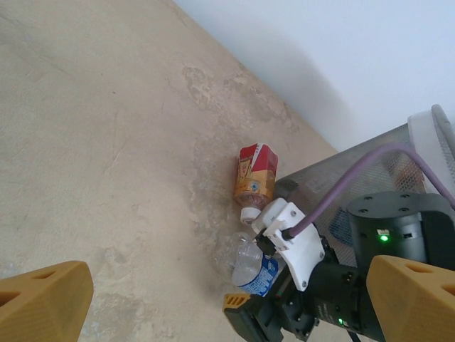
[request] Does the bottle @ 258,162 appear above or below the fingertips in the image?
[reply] In the image, the bottle @ 258,162 is above the fingertips.
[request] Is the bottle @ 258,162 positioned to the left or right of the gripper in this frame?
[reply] Right.
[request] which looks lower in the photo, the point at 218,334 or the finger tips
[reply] The point at 218,334 is lower in the photo.
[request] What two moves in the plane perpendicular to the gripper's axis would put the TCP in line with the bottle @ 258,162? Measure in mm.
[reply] It's 49 mm to the right and 107 mm down.
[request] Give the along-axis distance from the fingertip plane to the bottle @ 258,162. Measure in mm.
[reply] That'd be 323 mm.
